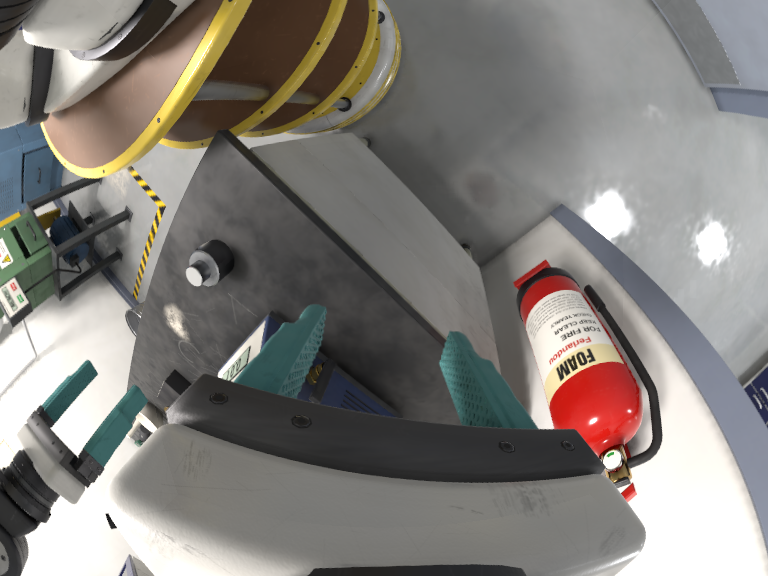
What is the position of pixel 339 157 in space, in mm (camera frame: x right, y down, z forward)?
(-104, -305, 665)

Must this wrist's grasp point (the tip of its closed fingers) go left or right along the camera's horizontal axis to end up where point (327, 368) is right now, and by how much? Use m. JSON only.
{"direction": "left", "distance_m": 0.079}

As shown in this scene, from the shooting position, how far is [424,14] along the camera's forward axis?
753 mm

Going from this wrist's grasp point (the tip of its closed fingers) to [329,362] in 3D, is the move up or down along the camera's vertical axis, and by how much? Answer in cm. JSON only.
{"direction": "down", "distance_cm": 7.5}

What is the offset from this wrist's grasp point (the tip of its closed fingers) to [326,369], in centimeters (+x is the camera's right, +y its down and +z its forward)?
(-8.0, 8.2, 22.2)

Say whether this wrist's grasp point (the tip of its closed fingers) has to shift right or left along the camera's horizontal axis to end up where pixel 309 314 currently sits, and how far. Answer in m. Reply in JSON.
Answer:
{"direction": "left", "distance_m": 0.040}

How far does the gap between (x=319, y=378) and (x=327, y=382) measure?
12mm

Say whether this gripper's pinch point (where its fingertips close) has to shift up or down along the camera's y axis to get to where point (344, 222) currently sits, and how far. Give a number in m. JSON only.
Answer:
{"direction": "up", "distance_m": 0.137}

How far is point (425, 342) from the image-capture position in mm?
443

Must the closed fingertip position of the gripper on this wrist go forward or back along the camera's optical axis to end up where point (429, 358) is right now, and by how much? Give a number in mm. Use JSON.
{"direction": "forward", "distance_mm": 274}

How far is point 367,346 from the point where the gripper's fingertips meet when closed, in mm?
290

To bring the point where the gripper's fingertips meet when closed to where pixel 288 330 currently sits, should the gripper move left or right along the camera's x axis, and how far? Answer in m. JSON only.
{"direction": "left", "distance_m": 0.044}

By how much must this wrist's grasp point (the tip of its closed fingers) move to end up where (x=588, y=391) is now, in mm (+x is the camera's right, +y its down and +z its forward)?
(266, 105, 137)

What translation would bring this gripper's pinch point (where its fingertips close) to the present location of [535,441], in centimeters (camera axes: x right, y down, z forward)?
(4.0, 1.2, -11.5)

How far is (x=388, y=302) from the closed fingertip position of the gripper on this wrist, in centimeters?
23.5

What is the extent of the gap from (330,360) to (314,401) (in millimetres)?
73

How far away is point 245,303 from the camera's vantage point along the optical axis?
0.468m

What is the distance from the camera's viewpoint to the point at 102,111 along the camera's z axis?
0.221 m

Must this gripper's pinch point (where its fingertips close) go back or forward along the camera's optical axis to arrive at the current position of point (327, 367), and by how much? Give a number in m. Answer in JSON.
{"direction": "forward", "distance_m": 0.225}
